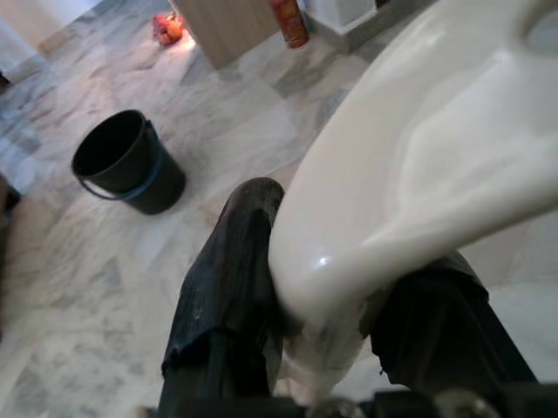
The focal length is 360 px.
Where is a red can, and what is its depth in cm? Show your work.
Pixel: (291, 26)
Edge pixels: (280, 25), (302, 16)
Size in pixels = √((302 − 280)² + (25 − 16)²) = 24 px
Actual size ≈ 9.0 cm
Distance = focal length × actual size / size in pixels = 360 × 9.0 / 24 = 135.0 cm
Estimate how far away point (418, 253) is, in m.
0.07
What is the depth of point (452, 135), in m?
0.07
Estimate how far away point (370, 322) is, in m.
0.07
